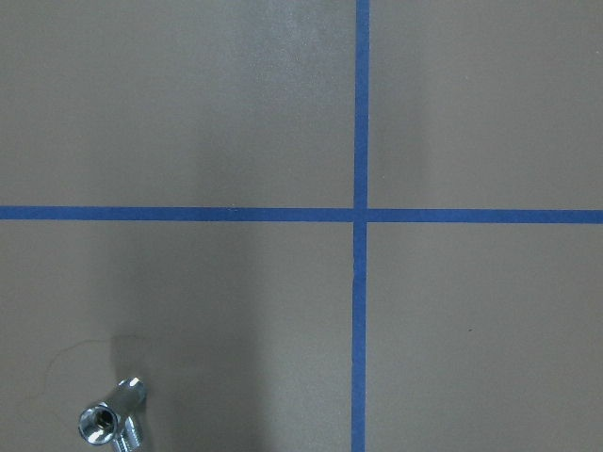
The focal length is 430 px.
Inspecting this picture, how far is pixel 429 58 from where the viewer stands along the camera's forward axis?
323 millimetres

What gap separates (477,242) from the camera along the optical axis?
1.061 ft

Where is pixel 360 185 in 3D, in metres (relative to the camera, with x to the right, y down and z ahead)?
(0.044, -0.029, 0.323)

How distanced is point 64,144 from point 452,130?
288 mm

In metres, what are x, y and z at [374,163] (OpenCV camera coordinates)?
(0.054, -0.045, 0.323)

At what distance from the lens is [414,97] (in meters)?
0.323

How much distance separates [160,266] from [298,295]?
104mm

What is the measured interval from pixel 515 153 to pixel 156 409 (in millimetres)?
327

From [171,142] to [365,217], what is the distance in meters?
0.153

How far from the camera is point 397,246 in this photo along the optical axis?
1.059 ft

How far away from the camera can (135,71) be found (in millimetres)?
321

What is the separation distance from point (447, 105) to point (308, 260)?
15.4 centimetres

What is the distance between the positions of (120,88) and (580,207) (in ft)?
1.162

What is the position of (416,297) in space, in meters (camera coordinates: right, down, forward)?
(0.086, 0.054, 0.323)

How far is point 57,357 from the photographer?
0.320 m

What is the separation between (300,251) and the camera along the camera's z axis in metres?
0.322

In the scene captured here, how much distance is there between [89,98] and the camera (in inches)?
12.63

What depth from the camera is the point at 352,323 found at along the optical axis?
322mm
